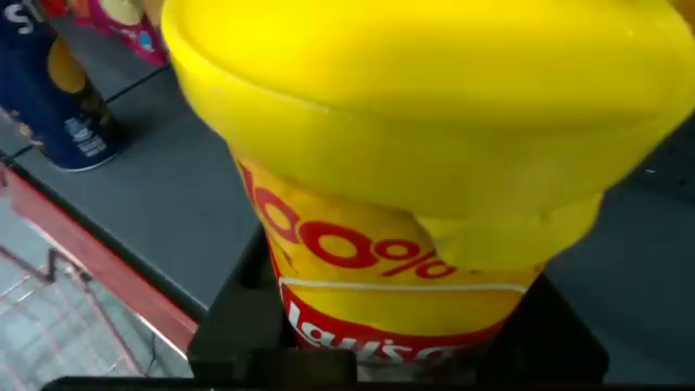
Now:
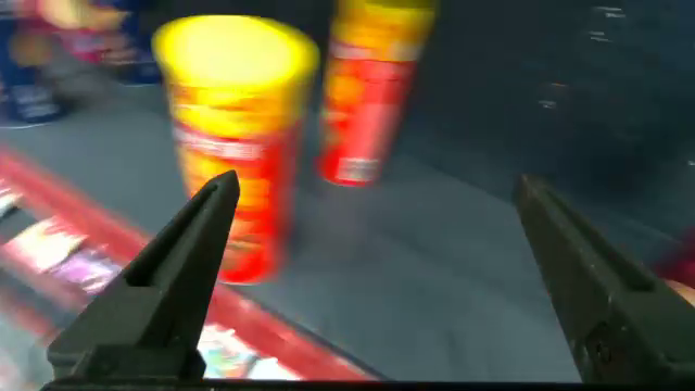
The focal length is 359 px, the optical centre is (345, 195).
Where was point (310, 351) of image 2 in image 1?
out of view
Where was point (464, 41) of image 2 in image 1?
out of view
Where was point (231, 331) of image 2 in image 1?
out of view
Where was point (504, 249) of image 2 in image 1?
out of view
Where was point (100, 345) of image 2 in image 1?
on the gripper
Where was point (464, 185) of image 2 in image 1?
out of view
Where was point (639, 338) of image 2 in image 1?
on the gripper
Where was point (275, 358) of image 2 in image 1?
out of view
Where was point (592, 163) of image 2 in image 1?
out of view
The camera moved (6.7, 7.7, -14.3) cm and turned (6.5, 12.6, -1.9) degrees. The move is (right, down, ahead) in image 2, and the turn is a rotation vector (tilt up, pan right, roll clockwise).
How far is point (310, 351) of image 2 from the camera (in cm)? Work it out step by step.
Same point in image 1: out of view, so can't triangulate
Depth by eye ≈ 31.0 cm
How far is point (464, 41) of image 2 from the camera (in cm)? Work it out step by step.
Same point in image 1: out of view, so can't triangulate
Depth by eye ≈ 43.3 cm
